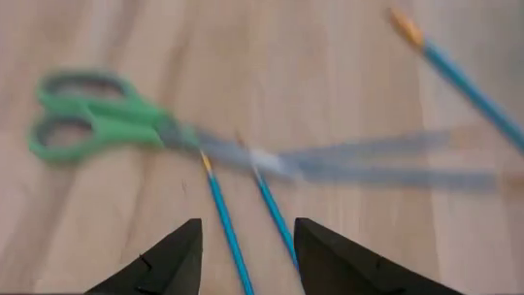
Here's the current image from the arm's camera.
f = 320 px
Question: Along the approach direction, how far must the gripper still advance to reach the scissors @ (129, 123)? (in inches) A rough figure will do.
Answer: 5 in

Question: Tell me the horizontal and vertical moves to align the end effector with the scissors @ (129, 123). (in inches) A rough figure will do.
Answer: Left by 3 in, up by 1 in

